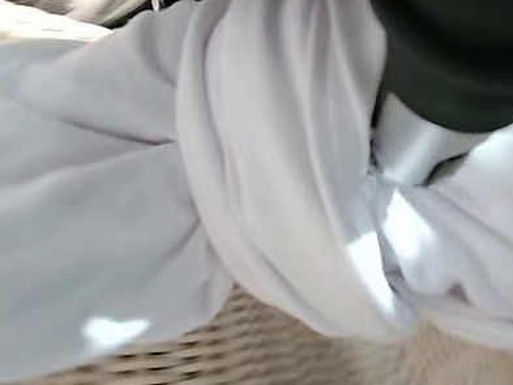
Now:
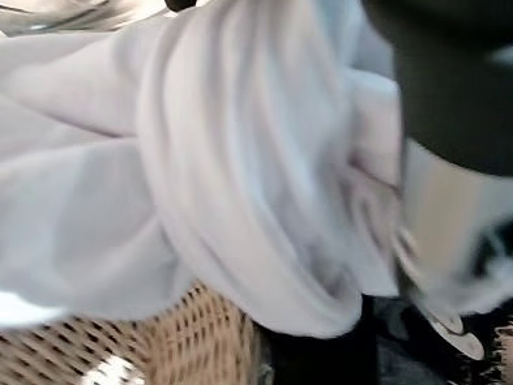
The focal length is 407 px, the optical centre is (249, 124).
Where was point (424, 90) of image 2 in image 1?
on the gripper
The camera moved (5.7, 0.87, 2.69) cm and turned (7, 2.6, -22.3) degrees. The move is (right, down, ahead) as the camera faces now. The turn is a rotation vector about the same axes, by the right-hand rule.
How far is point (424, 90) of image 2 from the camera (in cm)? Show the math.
Match in image 1: it moves with the camera, so can't triangulate
Depth by eye ≈ 6.4 cm
